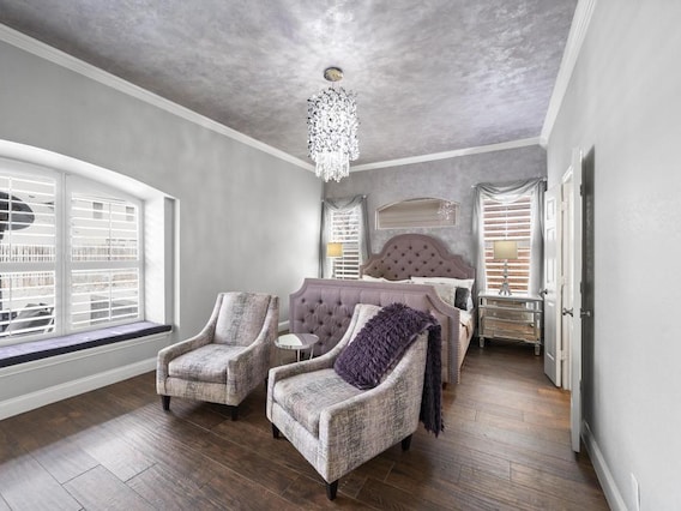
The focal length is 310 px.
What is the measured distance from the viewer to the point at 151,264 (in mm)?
3624

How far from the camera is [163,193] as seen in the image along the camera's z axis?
3.43 metres

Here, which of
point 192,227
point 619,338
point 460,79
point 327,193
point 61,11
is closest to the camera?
point 619,338

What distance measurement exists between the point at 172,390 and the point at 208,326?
0.66 m

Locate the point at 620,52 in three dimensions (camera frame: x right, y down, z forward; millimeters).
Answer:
(1366, -997, 1610)

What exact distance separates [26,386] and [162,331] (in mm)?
1180

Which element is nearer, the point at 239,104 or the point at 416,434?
the point at 416,434

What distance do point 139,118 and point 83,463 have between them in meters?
3.05

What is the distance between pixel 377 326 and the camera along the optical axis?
220 centimetres

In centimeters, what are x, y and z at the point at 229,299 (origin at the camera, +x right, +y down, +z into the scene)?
(-113, 44, 313)

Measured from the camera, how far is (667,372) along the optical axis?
1.19 metres

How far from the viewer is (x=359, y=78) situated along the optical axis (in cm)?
298

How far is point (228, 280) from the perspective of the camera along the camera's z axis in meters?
4.24

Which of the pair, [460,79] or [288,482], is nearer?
[288,482]

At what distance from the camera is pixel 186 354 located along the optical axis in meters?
2.69

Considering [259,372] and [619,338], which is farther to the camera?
[259,372]

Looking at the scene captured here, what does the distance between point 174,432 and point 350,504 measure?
141 centimetres

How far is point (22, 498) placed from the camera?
1.61m

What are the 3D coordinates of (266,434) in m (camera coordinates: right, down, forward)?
(-0.55, 1.31, 2.27)

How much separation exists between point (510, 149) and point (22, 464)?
6.04 m

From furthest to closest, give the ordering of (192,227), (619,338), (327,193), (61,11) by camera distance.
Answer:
(327,193) → (192,227) → (61,11) → (619,338)

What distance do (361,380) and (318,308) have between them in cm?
152

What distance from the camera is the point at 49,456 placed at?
194 centimetres
